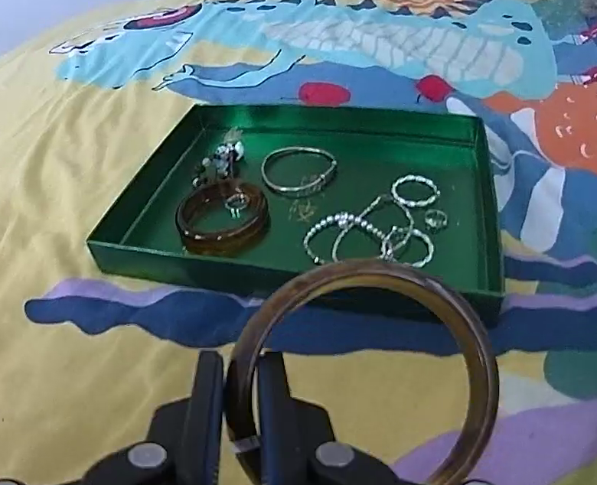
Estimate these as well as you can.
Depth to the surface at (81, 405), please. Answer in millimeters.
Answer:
approx. 268 mm
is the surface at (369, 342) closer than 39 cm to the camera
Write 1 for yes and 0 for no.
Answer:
1
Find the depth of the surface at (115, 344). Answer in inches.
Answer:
approx. 11.8 in
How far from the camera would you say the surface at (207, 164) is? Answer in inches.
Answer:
approx. 16.9 in
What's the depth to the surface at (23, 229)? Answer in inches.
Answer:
approx. 16.2 in
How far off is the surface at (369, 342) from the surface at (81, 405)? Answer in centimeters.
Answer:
approx. 19.0 cm
